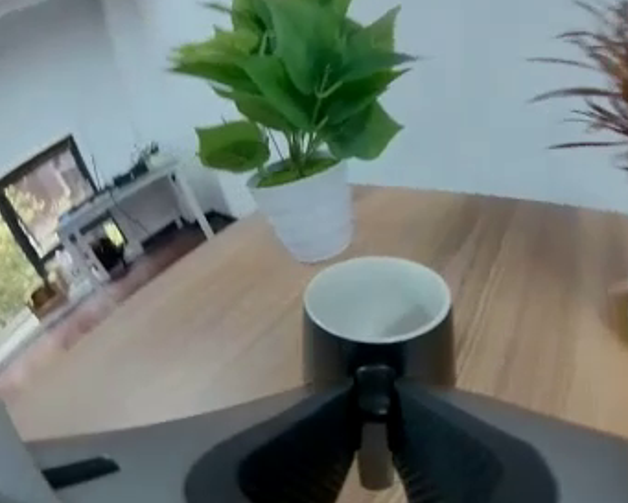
The nearer to the camera, of the spot at pixel column 337, row 190 and the spot at pixel column 269, row 264, is the spot at pixel column 337, row 190.
The distance separating the spot at pixel column 269, row 242 and the spot at pixel column 238, row 258 is roughly 52 mm.
By my estimate, the spot at pixel column 188, row 319 is 333 mm from the camera.
The spot at pixel column 185, row 321 has a depth from the camera of 331 mm.
The camera sees the spot at pixel column 238, row 258 at a depth of 411 mm.
